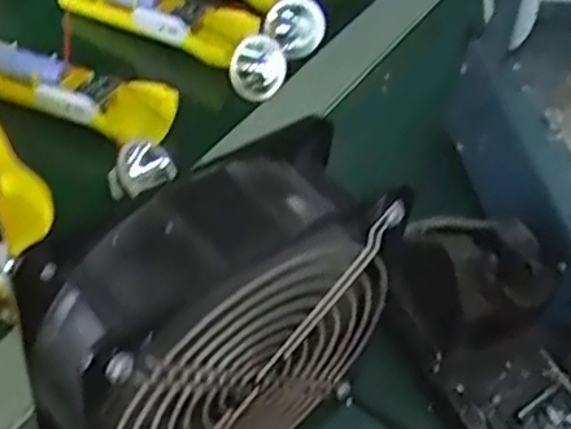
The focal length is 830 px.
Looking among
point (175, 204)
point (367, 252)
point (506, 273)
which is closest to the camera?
point (175, 204)

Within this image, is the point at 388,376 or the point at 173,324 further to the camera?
the point at 388,376

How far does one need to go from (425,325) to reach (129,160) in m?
0.18

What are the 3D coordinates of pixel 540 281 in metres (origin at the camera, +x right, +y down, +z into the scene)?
(0.116, 0.031, 0.395)

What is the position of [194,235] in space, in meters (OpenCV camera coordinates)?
(-0.031, 0.007, 0.279)

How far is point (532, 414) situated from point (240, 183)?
0.676ft

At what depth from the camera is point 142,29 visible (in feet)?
1.81

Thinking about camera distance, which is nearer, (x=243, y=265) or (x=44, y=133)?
(x=243, y=265)

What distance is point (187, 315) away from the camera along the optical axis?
0.865 ft

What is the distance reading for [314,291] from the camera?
0.32 meters

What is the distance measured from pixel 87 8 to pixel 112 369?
1.227ft

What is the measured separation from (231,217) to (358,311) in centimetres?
8.1

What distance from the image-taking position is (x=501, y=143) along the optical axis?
0.44m

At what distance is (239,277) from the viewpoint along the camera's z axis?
275 millimetres

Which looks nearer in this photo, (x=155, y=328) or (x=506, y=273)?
(x=155, y=328)

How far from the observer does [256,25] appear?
54.4 centimetres

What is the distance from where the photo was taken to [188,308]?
0.26 meters

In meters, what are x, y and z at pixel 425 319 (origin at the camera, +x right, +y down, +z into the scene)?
(0.068, 0.051, 0.416)

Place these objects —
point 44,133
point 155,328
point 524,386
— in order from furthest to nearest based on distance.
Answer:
point 44,133 → point 524,386 → point 155,328

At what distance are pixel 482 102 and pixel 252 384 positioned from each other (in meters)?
0.20

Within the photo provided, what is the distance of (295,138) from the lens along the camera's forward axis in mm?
323

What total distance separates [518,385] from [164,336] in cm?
22.6

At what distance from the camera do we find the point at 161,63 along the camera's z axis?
565 mm
